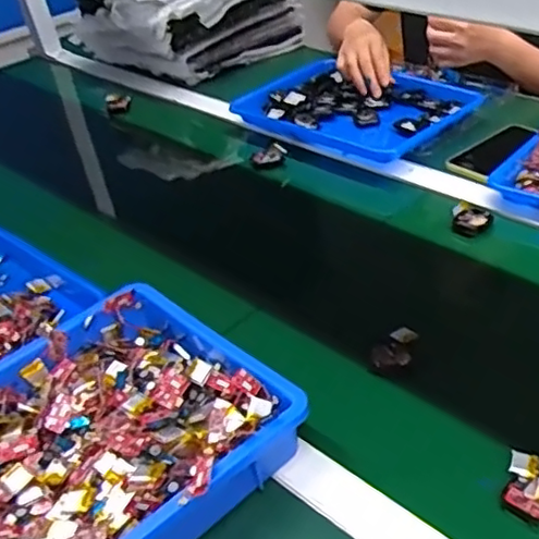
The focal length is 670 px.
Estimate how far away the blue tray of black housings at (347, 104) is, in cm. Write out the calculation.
Opposite edges: (229, 108), (484, 97)
Actual size ~ 40.0 cm
Size in pixels = sqrt((484 - 229)**2 + (108 - 97)**2) = 255 px
Depth = focal length * actual size / size in pixels = 670 * 40.0 / 255 = 105.1 cm
